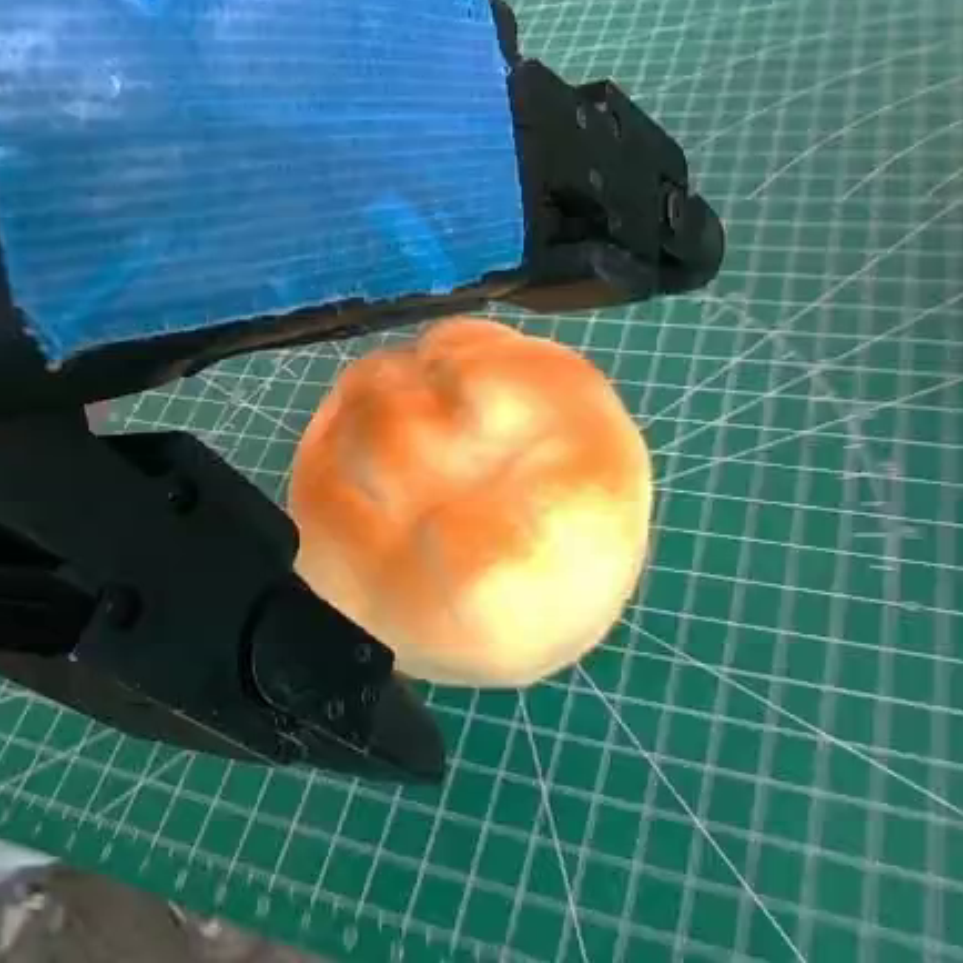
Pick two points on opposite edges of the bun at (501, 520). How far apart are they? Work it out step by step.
Real span: about 7.4 cm
Opposite edges: (343, 372), (611, 624)
Span in pixels = sqrt((611 - 343)^2 + (624 - 372)^2) = 368 px
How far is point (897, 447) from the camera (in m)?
0.188
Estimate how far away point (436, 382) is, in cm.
16.7
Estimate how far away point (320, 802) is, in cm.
17.3
